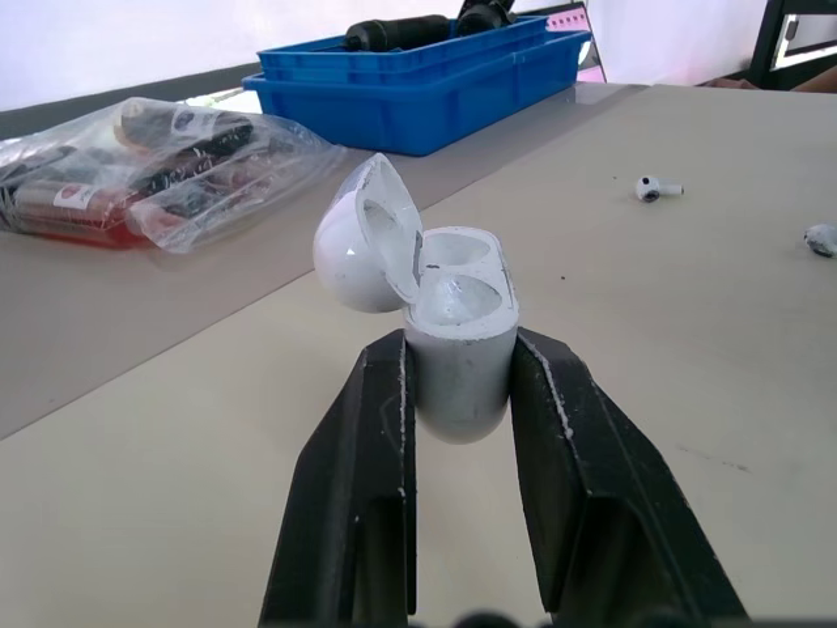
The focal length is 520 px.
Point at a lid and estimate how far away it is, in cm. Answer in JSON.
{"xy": [387, 215], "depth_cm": 9.5}
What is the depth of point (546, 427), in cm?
7.0
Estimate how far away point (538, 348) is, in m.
0.083
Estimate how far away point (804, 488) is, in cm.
14.8
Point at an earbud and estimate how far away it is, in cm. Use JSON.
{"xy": [649, 189], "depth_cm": 32.3}
